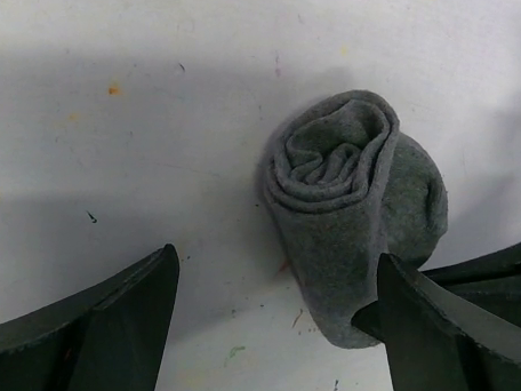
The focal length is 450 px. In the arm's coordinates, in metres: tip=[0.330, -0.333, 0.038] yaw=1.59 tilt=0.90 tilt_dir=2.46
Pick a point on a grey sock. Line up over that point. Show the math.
Grey sock: at (355, 192)
Going straight down, the gripper lands at: (237, 241)
Offset right in the picture ≈ 0.024 m
Offset up in the picture ≈ 0.023 m
Picture right, in the arm's axes = (cos(yaw), sin(yaw)) = (cos(1.59), sin(1.59)) = (-0.019, 1.000)
Picture up, in the arm's axes = (-sin(yaw), cos(yaw)) = (-1.000, -0.019)
Move = offset right × picture right + offset up × picture up = 0.024 × (-0.019, 1.000) + 0.023 × (-1.000, -0.019) = (-0.023, 0.024) m
Goal = tip + move = (0.330, -0.333) + (-0.023, 0.024) = (0.307, -0.309) m
Length of the move = √((-0.023)² + 0.024²) = 0.033 m
Lined up to begin with (within 0.02 m)? 0.033 ≥ 0.02, so no
